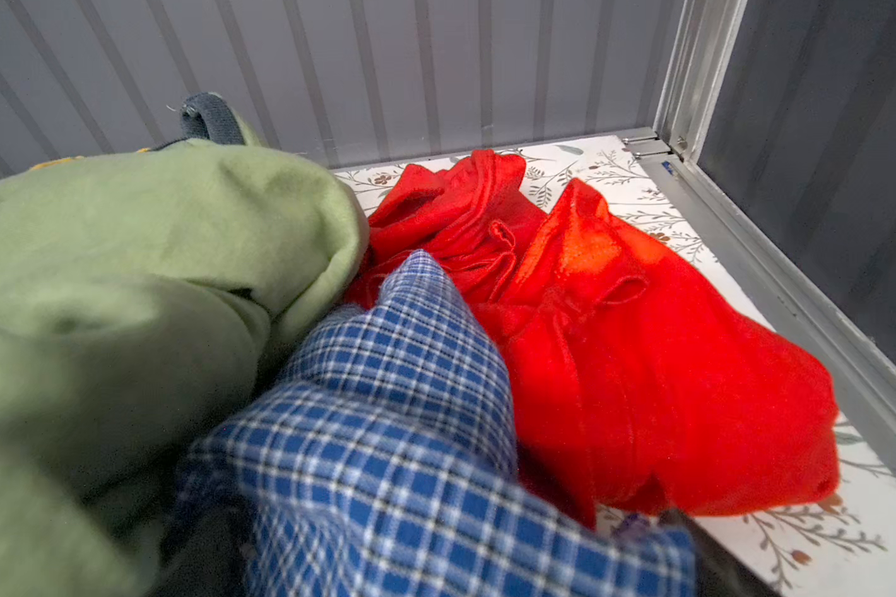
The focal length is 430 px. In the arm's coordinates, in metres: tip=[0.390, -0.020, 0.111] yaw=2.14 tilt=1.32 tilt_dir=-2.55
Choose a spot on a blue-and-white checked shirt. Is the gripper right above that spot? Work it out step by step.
Blue-and-white checked shirt: pixel (416, 570)
Going straight down, the gripper lands at: (439, 531)
Gap right in the image ~ -0.002 m
Gap up in the image ~ -0.016 m
Image right, in the arm's axes = (cos(yaw), sin(yaw)) = (cos(2.14), sin(2.14)) = (-0.539, 0.842)
Image up, in the arm's axes = (-sin(yaw), cos(yaw)) = (-0.842, -0.539)
Move = gap right * image right + gap up * image up = -0.002 * (-0.539, 0.842) + (-0.016) * (-0.842, -0.539) = (0.015, 0.007) m
Goal = tip + move = (0.390, -0.020) + (0.015, 0.007) = (0.405, -0.013) m
Distance to move = sqrt(0.015**2 + 0.007**2) = 0.017 m
Lined up (within 0.02 m)? 0.017 < 0.02, so yes
